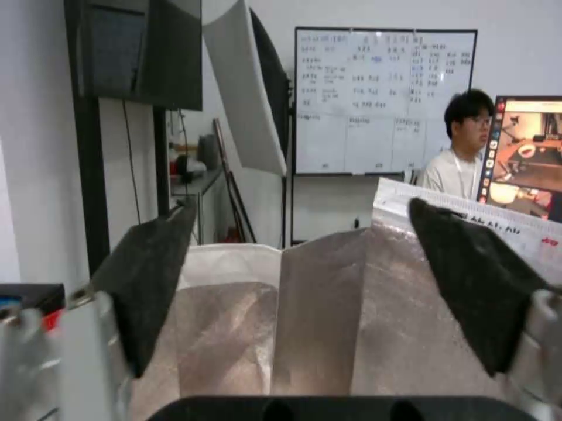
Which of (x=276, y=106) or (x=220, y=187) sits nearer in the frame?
(x=276, y=106)

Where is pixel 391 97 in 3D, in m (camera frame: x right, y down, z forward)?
(1.031, -0.795, 2.658)

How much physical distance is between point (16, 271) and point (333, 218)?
267.3cm

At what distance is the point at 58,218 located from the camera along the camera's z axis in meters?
0.73

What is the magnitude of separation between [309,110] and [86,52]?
84.97 inches

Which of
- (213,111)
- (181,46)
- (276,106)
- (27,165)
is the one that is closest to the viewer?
(27,165)

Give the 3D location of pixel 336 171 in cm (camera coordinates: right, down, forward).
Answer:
(53.5, -28.3, 274.7)

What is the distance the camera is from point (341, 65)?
2.56 meters

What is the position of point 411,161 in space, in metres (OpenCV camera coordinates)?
(1.282, -0.363, 2.797)

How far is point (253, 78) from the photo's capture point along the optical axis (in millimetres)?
1466

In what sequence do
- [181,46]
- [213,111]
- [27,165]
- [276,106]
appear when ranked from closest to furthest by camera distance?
[27,165]
[181,46]
[276,106]
[213,111]

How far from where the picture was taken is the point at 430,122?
2738 millimetres

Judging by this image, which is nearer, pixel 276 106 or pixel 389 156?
pixel 276 106

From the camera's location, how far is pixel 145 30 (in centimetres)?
88.9

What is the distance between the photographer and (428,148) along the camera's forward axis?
2.79 metres

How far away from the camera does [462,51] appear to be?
2.60 metres

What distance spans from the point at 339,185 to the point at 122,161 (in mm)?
2278

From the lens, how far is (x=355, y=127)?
269.9 centimetres

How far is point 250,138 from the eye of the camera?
1745 millimetres

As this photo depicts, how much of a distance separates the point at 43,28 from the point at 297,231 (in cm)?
254.8

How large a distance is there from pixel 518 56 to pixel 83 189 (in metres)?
3.60

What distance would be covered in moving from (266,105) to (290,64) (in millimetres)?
1302

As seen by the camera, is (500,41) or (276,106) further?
(500,41)
